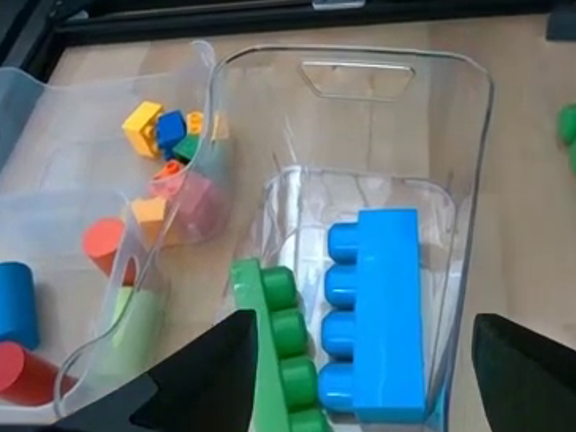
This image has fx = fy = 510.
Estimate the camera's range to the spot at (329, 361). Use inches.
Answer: 12.2 inches
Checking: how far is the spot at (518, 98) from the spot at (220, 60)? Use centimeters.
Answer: 27.5 centimeters
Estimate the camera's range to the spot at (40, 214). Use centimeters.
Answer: 38.8 centimeters
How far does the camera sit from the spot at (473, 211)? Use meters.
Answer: 0.355 meters
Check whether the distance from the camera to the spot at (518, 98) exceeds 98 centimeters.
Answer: No
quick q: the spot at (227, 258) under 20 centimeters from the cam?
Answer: No
